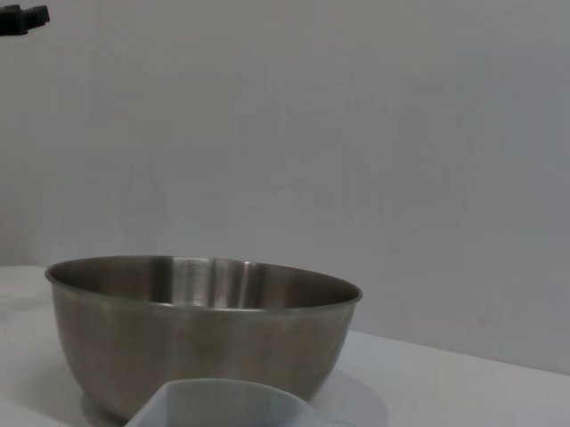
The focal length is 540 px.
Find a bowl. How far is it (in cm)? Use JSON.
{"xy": [200, 330], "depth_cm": 32.3}
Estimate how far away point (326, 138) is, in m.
0.659
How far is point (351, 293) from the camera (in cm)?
43.8
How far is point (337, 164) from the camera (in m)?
0.655
